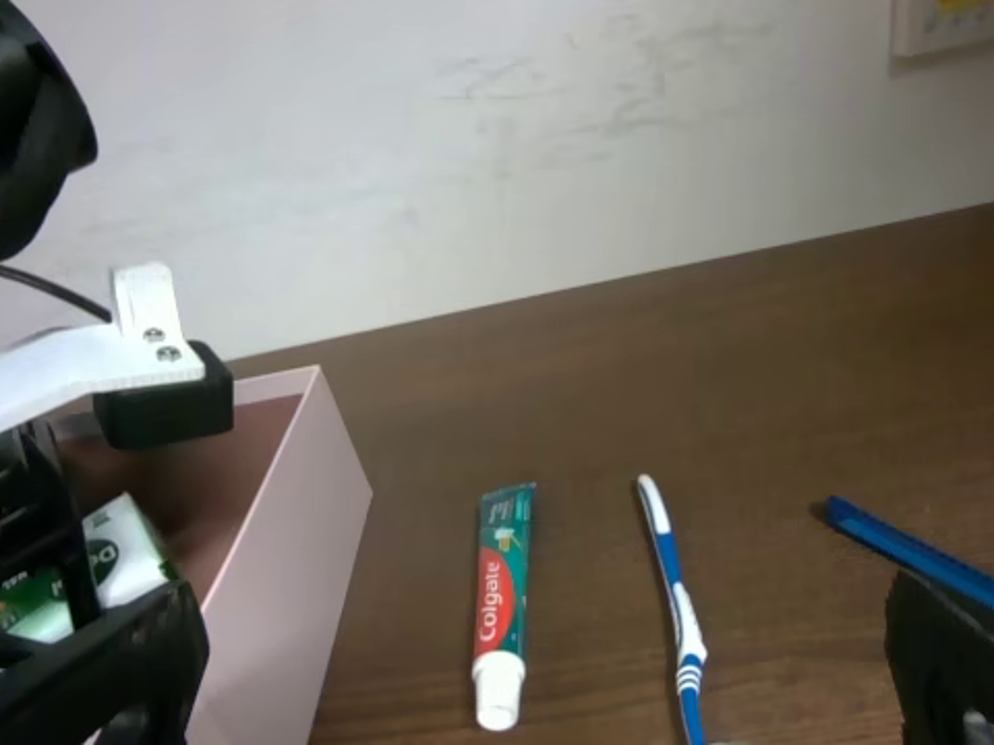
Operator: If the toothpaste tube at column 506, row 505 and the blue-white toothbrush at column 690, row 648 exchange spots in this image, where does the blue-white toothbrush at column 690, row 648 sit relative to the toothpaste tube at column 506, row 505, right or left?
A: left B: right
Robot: A
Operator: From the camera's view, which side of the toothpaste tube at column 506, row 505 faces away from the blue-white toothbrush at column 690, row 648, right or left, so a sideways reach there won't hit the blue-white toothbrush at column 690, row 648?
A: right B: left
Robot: B
